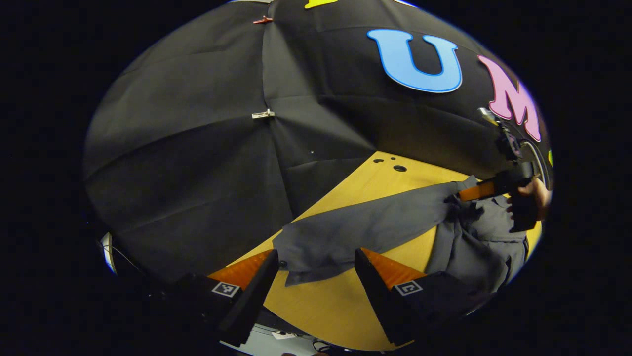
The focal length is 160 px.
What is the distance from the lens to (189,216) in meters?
0.418

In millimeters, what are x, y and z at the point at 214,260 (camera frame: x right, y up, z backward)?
(-424, -374, -486)

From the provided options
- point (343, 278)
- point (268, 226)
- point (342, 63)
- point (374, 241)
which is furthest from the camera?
point (268, 226)

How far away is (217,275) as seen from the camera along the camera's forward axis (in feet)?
0.264

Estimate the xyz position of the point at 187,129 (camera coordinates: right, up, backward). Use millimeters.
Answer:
(-425, 196, -371)

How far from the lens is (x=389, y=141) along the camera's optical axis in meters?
0.601

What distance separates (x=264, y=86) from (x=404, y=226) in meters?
0.710

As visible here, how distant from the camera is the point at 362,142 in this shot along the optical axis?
2.194 feet

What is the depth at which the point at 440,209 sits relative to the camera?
1.008 ft

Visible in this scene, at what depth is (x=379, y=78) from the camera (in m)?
0.416

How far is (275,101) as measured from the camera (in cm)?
55.8

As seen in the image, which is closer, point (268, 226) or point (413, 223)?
point (413, 223)

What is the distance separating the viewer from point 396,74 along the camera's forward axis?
0.365 metres

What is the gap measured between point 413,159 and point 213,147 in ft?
2.598

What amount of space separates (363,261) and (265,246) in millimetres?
209

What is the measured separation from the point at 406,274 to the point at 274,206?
0.655 metres

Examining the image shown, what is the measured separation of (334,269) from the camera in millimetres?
223

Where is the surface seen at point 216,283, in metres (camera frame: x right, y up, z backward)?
(-0.063, -0.072, -0.064)

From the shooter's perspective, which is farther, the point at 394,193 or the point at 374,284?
the point at 394,193

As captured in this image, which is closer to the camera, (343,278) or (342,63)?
(343,278)

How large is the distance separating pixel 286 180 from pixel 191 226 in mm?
462

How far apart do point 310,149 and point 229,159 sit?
0.347 metres

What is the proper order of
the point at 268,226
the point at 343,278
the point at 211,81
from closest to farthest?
the point at 343,278
the point at 211,81
the point at 268,226
